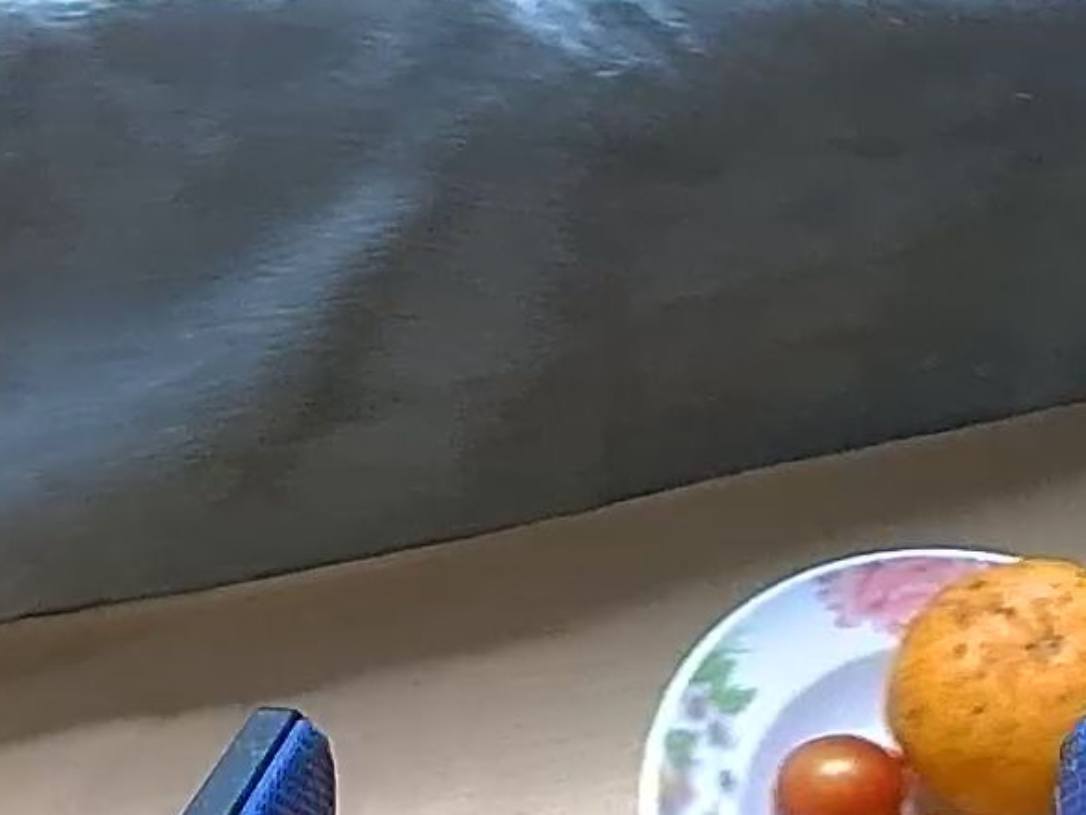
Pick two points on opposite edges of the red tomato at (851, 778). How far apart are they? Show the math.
Real span ≈ 3.4 cm
Endpoints: (776, 814), (899, 757)
Span in pixels = sqrt((899 - 776)^2 + (814 - 757)^2) = 136 px
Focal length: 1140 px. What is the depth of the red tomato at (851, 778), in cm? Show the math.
Distance = focal length * real span / span in pixels = 1140 * 3.4 / 136 = 28.5 cm
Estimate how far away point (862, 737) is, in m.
0.306
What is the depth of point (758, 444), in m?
0.369
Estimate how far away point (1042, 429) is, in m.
0.420
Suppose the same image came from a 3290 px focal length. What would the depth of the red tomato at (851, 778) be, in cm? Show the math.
Distance = focal length * real span / span in pixels = 3290 * 3.4 / 136 = 82.2 cm
